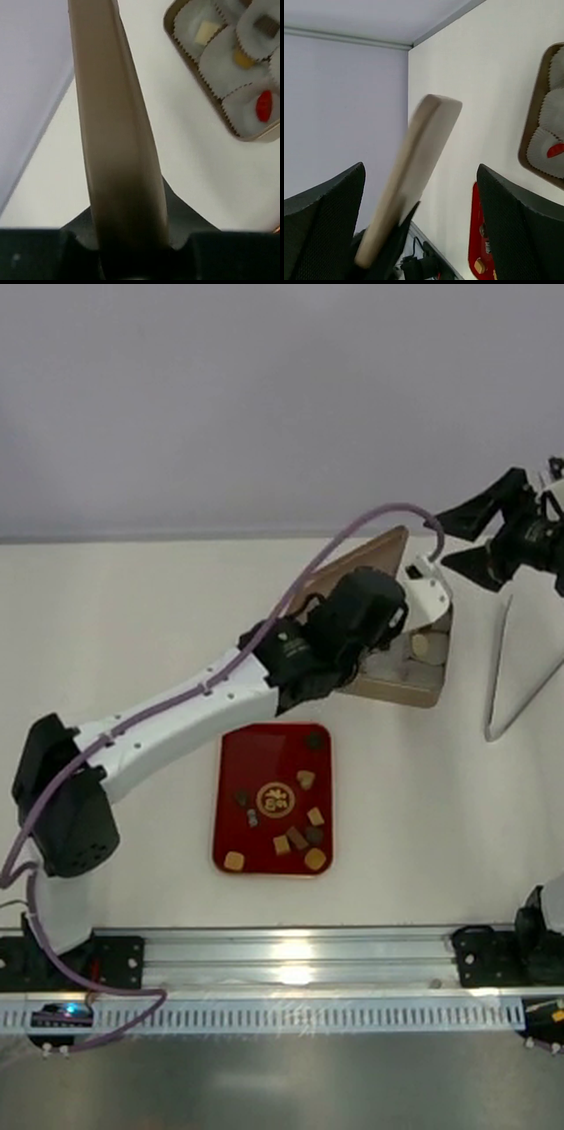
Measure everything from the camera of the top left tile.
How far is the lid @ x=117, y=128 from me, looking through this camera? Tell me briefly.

Somewhere near 6.6 centimeters.

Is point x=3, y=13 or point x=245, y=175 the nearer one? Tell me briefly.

Should be point x=245, y=175.

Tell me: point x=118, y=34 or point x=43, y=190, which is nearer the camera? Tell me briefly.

Point x=118, y=34 is the nearer one.

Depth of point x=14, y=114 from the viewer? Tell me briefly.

About 58.7 centimeters.

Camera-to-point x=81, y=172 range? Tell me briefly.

Its depth is about 55.3 centimeters.

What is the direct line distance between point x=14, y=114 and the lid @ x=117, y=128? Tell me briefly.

The distance is about 56.9 centimeters.

